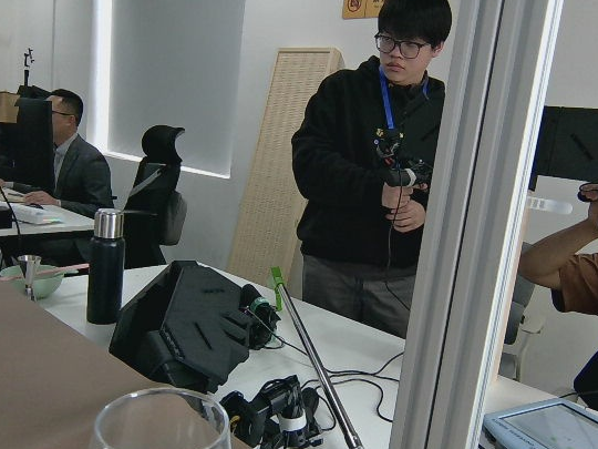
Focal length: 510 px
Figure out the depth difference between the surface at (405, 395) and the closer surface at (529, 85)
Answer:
70 mm
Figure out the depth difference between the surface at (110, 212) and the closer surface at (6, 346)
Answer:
346 mm
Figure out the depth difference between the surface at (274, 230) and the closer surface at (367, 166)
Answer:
1412 mm
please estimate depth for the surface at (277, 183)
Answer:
2816 mm
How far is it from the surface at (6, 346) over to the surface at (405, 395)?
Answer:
603 mm
